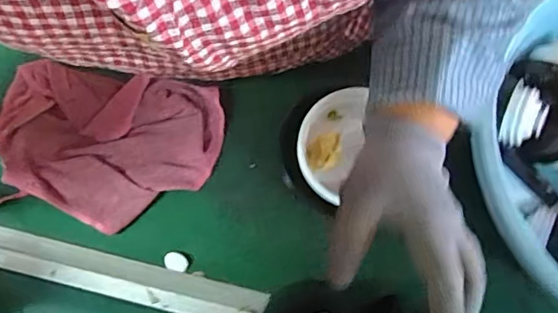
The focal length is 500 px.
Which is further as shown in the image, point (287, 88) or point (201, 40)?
point (287, 88)

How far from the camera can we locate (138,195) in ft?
1.756

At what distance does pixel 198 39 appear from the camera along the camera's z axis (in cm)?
28.8

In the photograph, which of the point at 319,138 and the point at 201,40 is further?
the point at 319,138

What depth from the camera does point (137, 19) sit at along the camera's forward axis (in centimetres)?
24.3

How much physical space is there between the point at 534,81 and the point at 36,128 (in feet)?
1.771

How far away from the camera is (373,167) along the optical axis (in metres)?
0.334

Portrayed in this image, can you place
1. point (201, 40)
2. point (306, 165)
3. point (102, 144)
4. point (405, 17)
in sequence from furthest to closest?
point (102, 144)
point (306, 165)
point (405, 17)
point (201, 40)

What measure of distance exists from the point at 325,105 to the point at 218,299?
0.231 m

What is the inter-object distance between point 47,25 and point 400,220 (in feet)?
0.787

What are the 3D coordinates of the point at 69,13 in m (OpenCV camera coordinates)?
(-0.118, -0.081, 0.294)

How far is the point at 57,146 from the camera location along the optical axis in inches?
22.22

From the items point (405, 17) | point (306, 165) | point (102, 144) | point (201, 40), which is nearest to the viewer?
point (201, 40)

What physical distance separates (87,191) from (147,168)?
0.068 metres

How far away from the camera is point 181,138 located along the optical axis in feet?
1.827

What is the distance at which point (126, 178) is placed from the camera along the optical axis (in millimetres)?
540

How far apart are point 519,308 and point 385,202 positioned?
270 millimetres

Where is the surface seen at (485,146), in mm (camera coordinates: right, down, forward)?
(173, -8, 404)

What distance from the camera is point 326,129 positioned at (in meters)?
0.511

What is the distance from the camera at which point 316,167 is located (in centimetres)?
49.8

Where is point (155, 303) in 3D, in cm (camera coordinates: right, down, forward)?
(-12.5, 15.0, 51.6)

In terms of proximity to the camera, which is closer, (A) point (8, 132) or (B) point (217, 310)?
(B) point (217, 310)

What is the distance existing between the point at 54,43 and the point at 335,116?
0.962ft
